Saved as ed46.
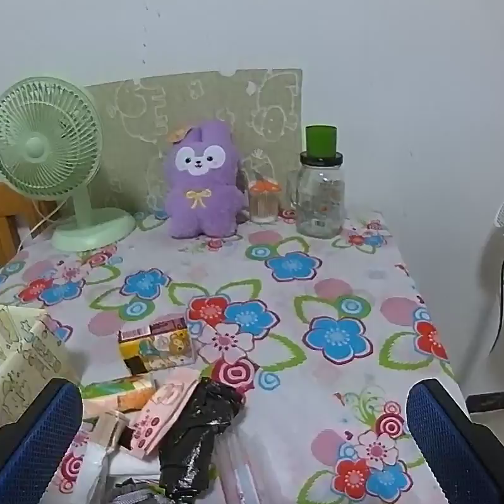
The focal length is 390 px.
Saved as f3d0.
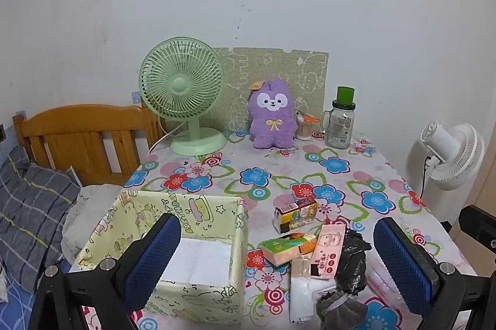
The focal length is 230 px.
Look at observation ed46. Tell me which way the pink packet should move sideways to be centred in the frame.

right

